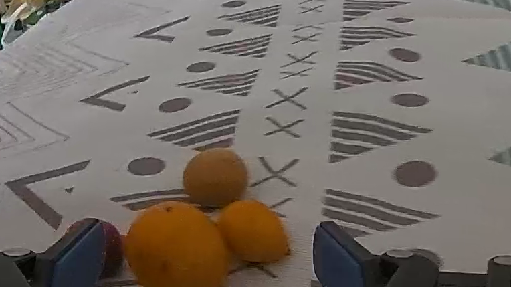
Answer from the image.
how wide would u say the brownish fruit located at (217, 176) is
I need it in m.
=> Around 0.027m across.
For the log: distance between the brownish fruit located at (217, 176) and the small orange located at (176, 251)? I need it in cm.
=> approx 5.1cm
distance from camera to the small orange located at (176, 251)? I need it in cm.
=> Around 16.2cm.
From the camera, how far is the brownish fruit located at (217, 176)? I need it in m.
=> The depth is 0.206m.
